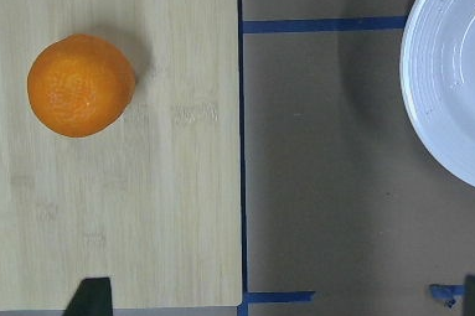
The picture puts the orange at a depth of 39.5 cm.
The estimated width of the orange is 7.3 cm.
